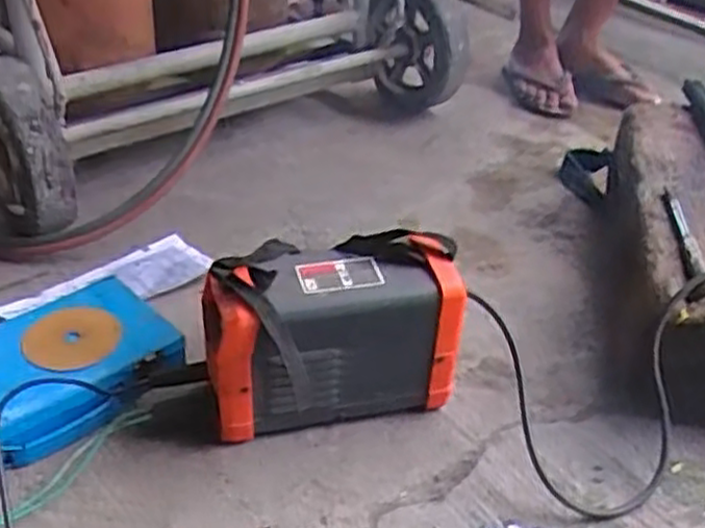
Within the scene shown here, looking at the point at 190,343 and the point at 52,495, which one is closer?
the point at 52,495

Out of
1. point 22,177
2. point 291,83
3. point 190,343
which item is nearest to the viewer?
point 190,343

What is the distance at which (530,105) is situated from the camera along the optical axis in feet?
5.015

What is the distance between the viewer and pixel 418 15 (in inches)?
57.32

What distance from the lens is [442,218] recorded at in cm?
117.4

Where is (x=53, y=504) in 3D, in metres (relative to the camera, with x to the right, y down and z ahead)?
(-0.274, 0.221, 0.718)

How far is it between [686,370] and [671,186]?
0.258 meters

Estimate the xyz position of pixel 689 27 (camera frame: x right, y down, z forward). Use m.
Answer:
(0.810, -0.568, 1.939)

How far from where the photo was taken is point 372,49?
1481mm

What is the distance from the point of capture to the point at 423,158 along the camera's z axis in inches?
53.28

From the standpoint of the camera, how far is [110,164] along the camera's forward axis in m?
1.157

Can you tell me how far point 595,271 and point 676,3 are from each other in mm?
1338

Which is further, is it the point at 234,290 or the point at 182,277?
the point at 182,277

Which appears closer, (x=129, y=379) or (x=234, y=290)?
(x=234, y=290)

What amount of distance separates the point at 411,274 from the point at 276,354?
157 millimetres

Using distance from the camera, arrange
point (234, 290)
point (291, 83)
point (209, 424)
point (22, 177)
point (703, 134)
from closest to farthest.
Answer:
point (234, 290), point (209, 424), point (22, 177), point (703, 134), point (291, 83)

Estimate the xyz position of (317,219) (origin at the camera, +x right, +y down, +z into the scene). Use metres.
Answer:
(-0.053, -0.066, 1.175)

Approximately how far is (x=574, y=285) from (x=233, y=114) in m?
0.611

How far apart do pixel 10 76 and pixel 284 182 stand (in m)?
0.453

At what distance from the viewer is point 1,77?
969 millimetres

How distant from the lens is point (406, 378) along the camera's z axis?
0.807 m

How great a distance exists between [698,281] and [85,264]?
0.728 meters

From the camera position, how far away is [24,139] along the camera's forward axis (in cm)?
90.3
